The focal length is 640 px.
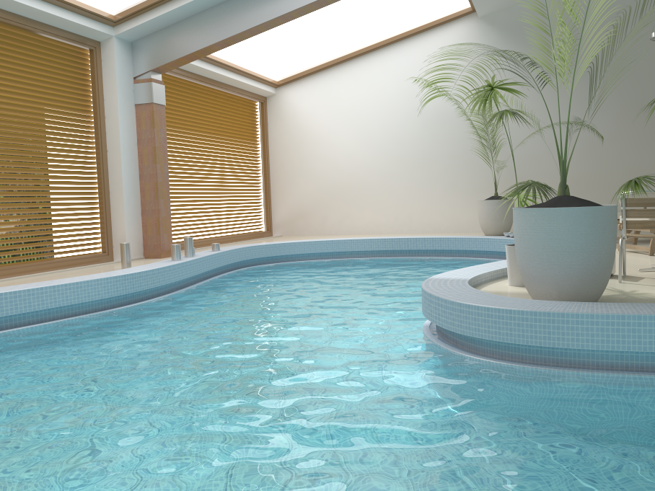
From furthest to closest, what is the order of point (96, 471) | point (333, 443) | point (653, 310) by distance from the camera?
point (653, 310)
point (333, 443)
point (96, 471)

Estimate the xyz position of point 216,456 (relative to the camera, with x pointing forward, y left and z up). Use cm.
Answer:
(255, 44, -84)

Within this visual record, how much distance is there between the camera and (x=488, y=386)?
331 centimetres

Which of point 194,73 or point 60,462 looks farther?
point 194,73

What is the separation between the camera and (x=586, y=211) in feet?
12.8

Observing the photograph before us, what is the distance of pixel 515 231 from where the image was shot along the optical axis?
4.23 m

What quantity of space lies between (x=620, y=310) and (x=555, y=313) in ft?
1.13

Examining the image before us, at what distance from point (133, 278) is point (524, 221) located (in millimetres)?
4114

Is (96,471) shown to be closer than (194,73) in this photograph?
Yes

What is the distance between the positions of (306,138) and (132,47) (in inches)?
201

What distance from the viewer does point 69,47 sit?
28.3ft

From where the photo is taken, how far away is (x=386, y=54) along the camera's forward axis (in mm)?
12867

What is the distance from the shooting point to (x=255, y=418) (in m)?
2.98

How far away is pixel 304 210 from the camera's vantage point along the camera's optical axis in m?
13.7

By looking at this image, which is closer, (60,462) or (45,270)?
(60,462)

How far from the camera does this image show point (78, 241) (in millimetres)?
8750

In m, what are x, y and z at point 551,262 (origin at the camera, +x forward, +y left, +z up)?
(3.98, -1.41, -0.11)

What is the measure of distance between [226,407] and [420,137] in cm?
1033

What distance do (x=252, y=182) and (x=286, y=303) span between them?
765 cm

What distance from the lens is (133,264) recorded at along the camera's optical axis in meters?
8.43

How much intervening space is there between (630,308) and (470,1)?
9.45 metres

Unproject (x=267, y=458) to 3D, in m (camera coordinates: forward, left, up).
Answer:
(2.51, 0.23, -0.83)

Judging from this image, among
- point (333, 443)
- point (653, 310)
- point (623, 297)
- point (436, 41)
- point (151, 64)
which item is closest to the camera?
point (333, 443)
